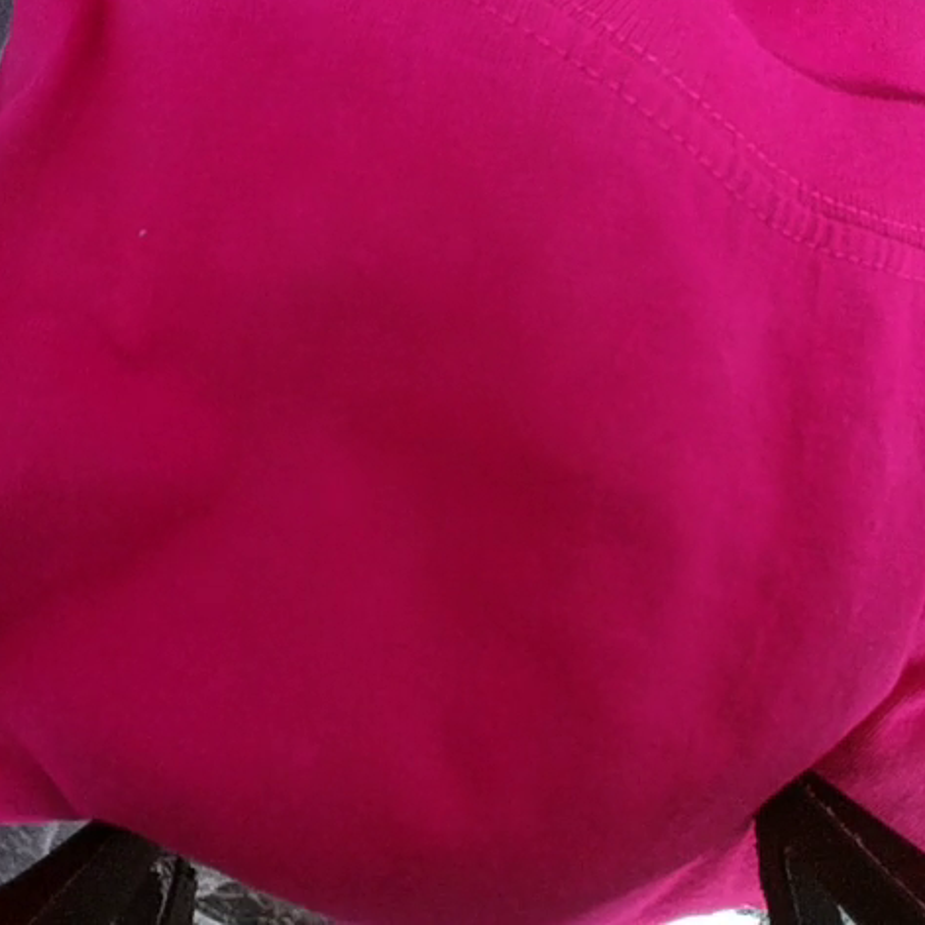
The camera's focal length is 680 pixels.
How far is it, along the gripper's heading, from the fingertips to the cloth seen at [462, 433]?
About 1.6 centimeters along the axis.
Do the fingers need to come up or go down in the wrist cam's view to aim at the cloth seen at [462, 433]?
Camera frame says up.
